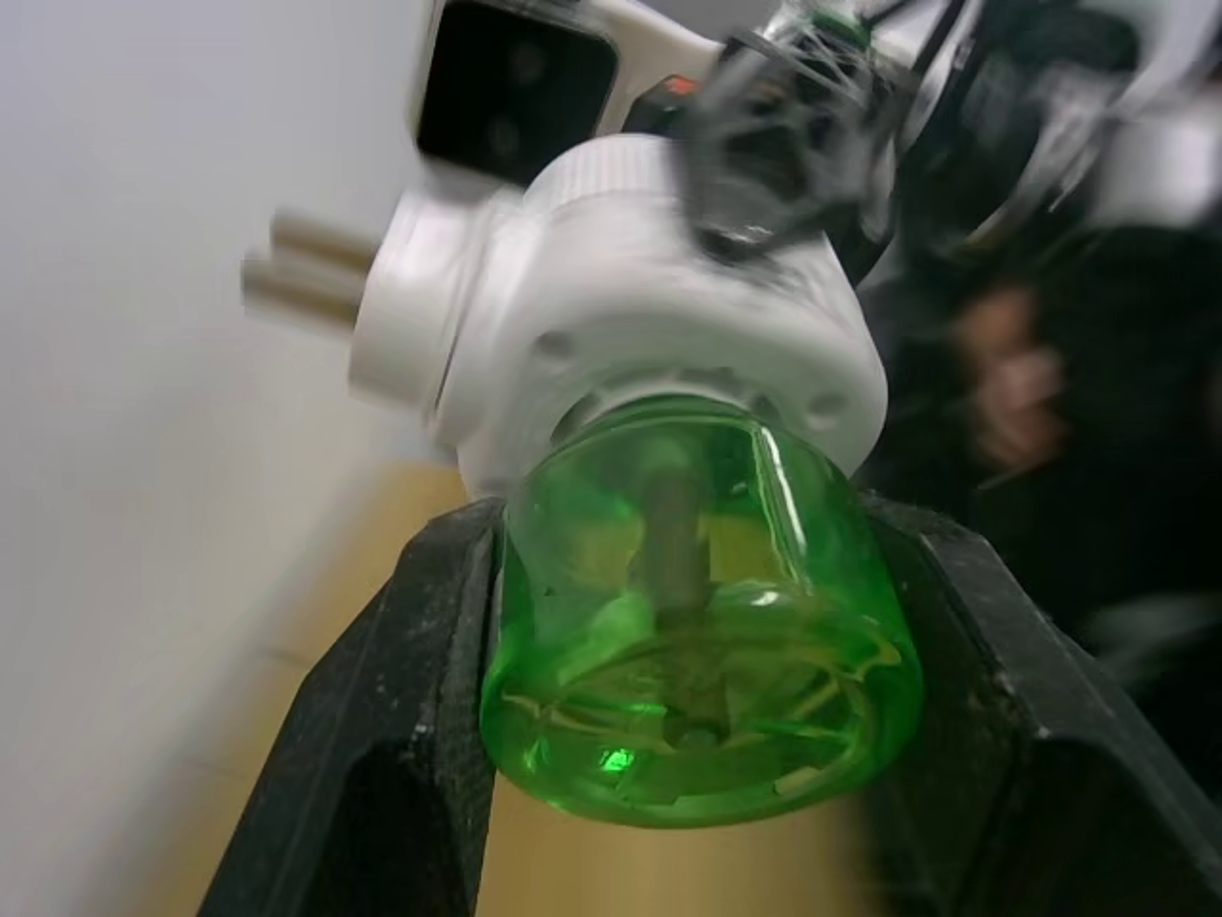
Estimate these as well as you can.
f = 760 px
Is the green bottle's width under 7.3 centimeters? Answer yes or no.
yes
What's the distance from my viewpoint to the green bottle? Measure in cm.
6.9
